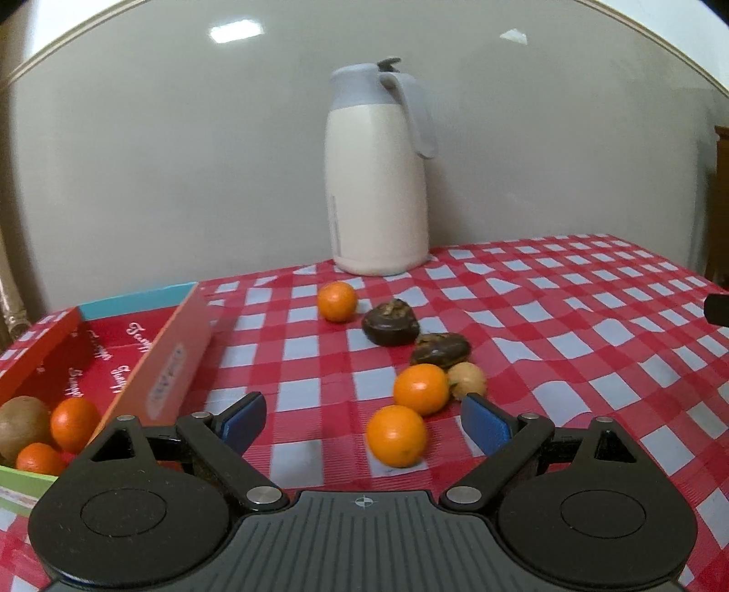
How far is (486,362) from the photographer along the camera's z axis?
0.237m

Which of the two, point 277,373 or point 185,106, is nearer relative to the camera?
point 277,373

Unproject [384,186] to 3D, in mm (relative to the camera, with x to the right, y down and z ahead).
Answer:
(23, -146, 367)

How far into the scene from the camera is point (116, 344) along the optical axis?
0.983ft

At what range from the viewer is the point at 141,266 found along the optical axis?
1.607 feet

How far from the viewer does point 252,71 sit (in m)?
0.394

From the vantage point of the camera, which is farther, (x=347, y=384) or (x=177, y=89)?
(x=177, y=89)

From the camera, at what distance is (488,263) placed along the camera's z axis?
42.6 centimetres

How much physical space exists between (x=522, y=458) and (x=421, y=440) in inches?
3.55

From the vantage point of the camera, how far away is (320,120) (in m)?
0.444

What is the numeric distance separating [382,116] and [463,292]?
0.706ft

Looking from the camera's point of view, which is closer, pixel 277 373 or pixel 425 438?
pixel 425 438

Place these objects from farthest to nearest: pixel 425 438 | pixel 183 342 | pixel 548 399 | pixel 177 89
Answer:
1. pixel 177 89
2. pixel 183 342
3. pixel 548 399
4. pixel 425 438

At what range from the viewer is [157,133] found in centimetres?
40.7

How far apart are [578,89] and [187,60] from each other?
27.30 inches

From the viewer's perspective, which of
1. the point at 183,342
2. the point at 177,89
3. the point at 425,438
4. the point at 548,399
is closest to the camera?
the point at 425,438

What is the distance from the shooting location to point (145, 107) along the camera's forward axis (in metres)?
0.383

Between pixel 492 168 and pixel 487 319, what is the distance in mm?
343

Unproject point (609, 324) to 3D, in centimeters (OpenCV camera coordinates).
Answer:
(22.6, 0.9, 25.5)

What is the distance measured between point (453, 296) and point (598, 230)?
48.8 centimetres

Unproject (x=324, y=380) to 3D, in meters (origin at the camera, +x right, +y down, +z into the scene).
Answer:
(-0.029, 0.047, 0.243)

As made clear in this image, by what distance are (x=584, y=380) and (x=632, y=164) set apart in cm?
66.3

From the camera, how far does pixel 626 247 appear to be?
462 mm
